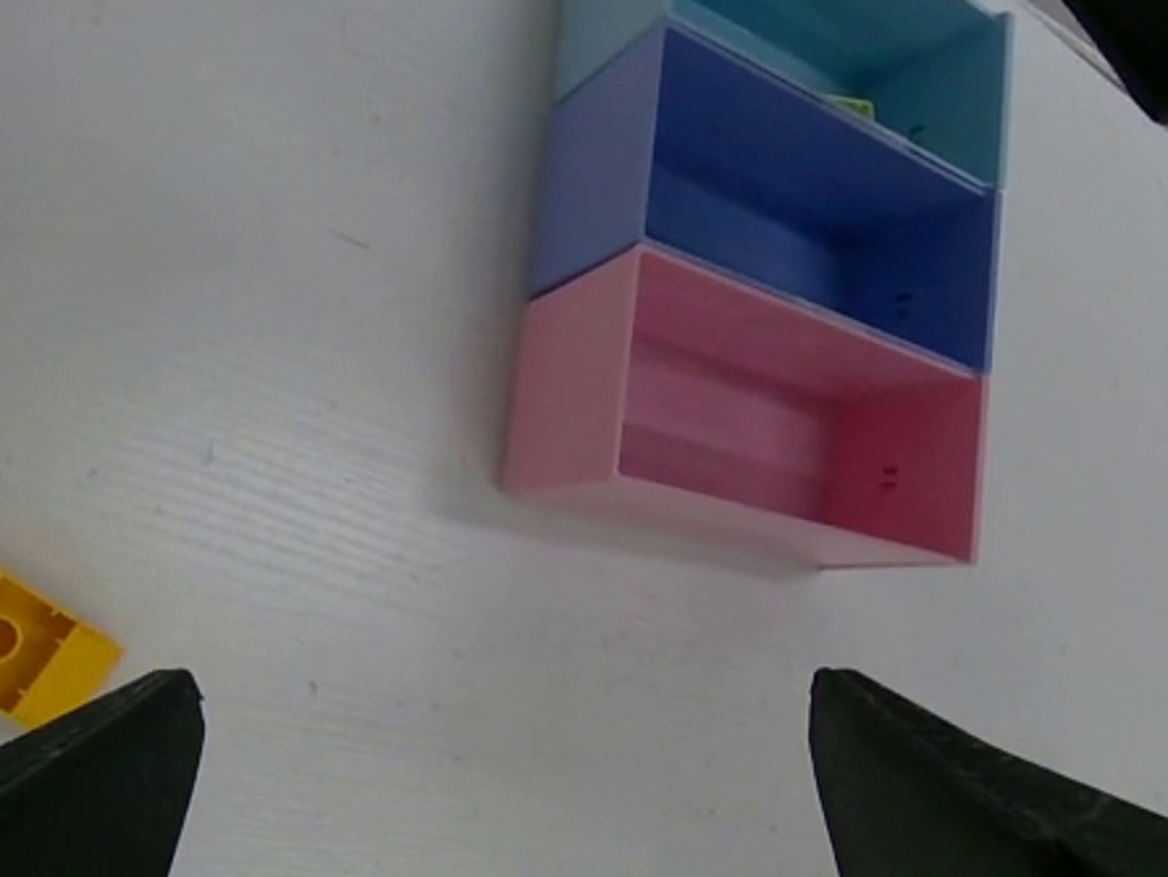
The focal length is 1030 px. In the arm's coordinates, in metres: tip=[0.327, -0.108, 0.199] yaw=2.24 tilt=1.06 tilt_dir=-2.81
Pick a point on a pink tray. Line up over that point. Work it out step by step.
Pink tray: at (696, 403)
Where the gripper would land: (202, 681)
Offset right in the picture ≈ 0.188 m
Offset up in the picture ≈ 0.107 m
Picture right, in the arm's axes = (cos(yaw), sin(yaw)) = (cos(2.24), sin(2.24)) = (-0.620, 0.784)
Picture up, in the arm's axes = (-sin(yaw), cos(yaw)) = (-0.784, -0.620)
Move = offset right · picture right + offset up · picture up = 0.188 · (-0.620, 0.784) + 0.107 · (-0.784, -0.620) = (-0.200, 0.081) m
Goal = tip + move = (0.327, -0.108) + (-0.200, 0.081) = (0.127, -0.027) m
Length of the move = √((-0.200)² + 0.081²) = 0.216 m
Lined up to begin with (within 0.02 m)? 0.216 ≥ 0.02, so no
